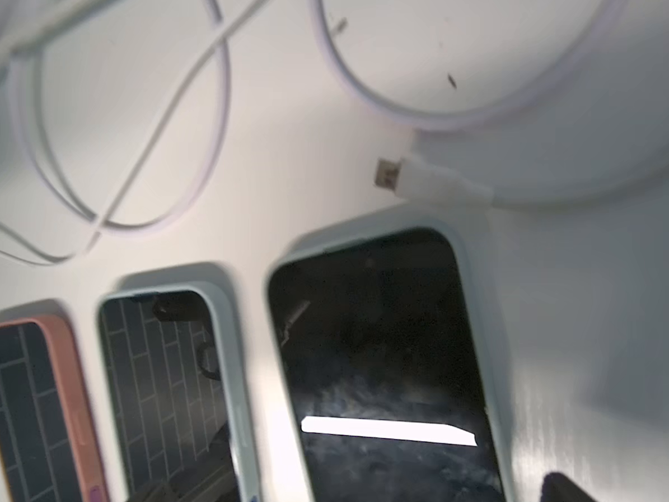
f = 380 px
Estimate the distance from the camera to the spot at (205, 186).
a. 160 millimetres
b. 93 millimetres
a.
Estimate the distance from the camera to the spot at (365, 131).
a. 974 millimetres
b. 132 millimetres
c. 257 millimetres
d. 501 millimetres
b.
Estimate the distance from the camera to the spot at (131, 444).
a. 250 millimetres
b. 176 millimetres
b.
